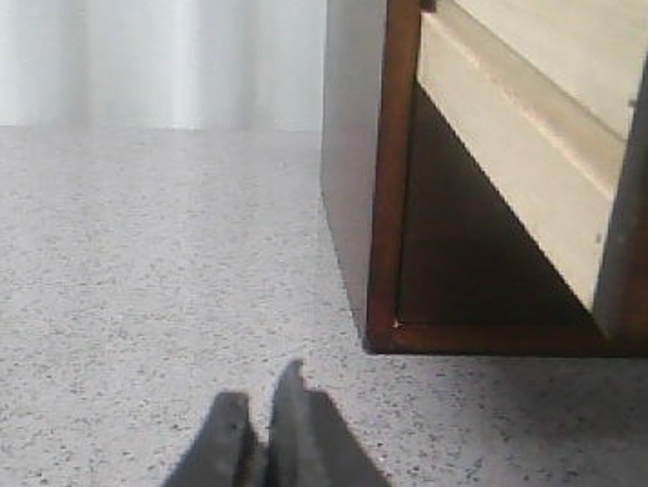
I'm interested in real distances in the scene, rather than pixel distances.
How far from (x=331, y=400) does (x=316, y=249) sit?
38.1 centimetres

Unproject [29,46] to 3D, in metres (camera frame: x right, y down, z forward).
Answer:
(-0.243, -0.163, 0.727)

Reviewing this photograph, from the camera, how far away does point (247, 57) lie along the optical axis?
74.9 cm

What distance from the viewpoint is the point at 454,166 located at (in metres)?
0.345

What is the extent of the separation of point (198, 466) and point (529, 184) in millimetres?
145

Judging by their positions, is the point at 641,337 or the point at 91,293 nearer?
the point at 641,337

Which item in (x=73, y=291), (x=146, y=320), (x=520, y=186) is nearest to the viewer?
(x=520, y=186)

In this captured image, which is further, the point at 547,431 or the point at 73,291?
the point at 73,291

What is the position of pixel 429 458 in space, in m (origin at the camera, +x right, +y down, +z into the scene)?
(0.035, 0.072, 0.301)

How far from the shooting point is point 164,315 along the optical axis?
0.400 metres

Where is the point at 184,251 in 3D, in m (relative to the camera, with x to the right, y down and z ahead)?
(-0.076, 0.004, 0.481)

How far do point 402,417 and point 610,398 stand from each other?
8.3cm

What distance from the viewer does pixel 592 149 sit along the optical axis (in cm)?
18.1

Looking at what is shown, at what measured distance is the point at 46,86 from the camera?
29.20 inches

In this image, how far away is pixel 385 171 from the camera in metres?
0.347

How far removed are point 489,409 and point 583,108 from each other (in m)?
0.170

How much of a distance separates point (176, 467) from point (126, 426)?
0.228 meters

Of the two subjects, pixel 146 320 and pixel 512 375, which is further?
pixel 146 320

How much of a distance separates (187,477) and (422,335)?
11.20 inches

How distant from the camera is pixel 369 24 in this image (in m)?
0.369

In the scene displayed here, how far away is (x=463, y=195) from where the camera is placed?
1.146 ft

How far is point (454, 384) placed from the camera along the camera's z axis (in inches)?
13.80

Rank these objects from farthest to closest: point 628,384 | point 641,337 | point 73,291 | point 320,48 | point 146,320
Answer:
point 320,48
point 73,291
point 146,320
point 628,384
point 641,337
